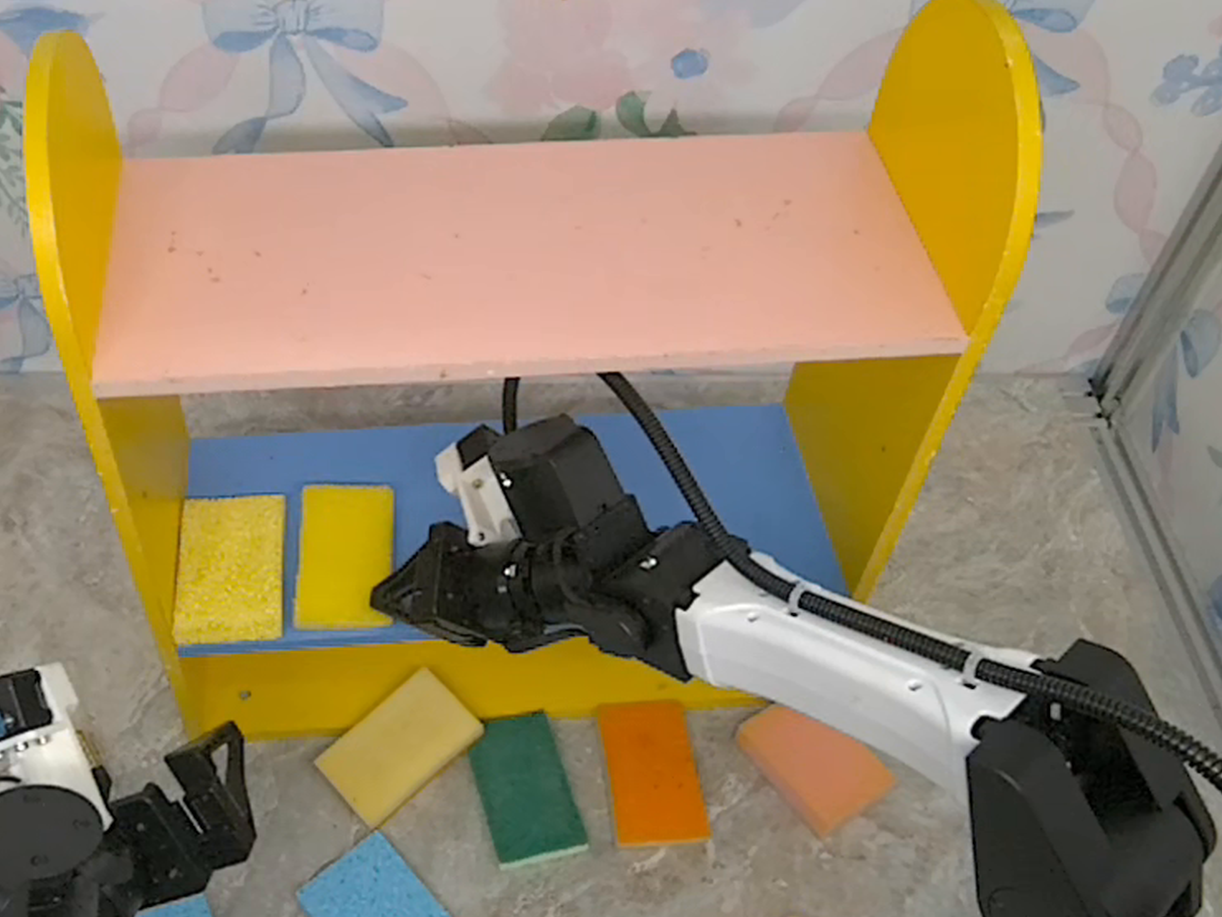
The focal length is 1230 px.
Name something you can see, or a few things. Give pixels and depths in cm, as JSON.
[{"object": "orange scrub sponge", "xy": [654, 759], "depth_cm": 96.2}, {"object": "pale yellow sponge", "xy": [418, 731], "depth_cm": 96.1}, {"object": "yellow shelf unit frame", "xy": [874, 427], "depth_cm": 75.2}, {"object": "dark green scrub sponge", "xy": [517, 770], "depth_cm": 94.6}]
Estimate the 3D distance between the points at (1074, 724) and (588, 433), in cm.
29.2
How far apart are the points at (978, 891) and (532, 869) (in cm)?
41.3
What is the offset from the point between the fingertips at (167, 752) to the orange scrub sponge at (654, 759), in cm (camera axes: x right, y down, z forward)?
32.6, 5.0, 22.9
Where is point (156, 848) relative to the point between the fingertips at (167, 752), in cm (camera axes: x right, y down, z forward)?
1.8, 2.9, -10.1
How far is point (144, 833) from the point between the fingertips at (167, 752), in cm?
10.7
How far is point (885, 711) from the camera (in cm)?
57.1
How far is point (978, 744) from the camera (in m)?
0.528
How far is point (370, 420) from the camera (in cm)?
120.5
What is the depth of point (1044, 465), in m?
1.169
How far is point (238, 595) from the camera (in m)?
0.880
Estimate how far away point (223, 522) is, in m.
0.922
